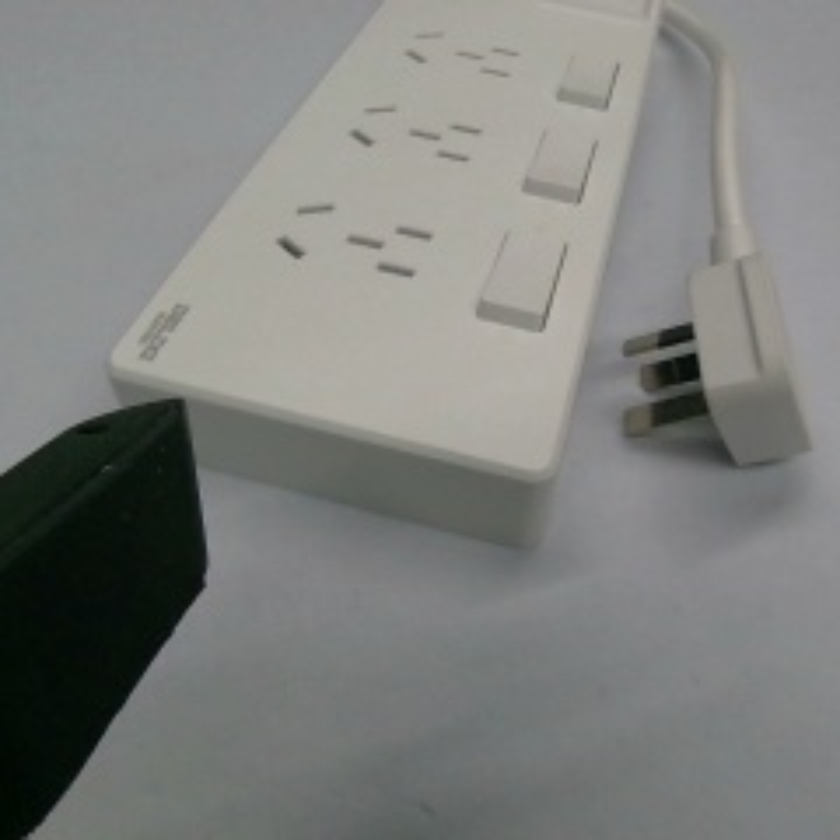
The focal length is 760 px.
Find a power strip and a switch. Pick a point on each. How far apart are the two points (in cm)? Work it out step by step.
Power strip: at (362, 327), depth ≈ 15.0 cm
Switch: at (530, 257), depth ≈ 16.4 cm
Difference in the image plane ≈ 3.7 cm
Depth difference = 16.4 - 15.0 = 1.4 cm
Straight-line distance = √(difference in the image plane² + depth difference²) = √(3.7² + 1.4²) = 4.0 cm
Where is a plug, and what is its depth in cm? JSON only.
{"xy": [726, 376], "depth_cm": 14.4}
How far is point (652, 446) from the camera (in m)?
0.168
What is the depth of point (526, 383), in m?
0.145
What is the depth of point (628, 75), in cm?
22.0
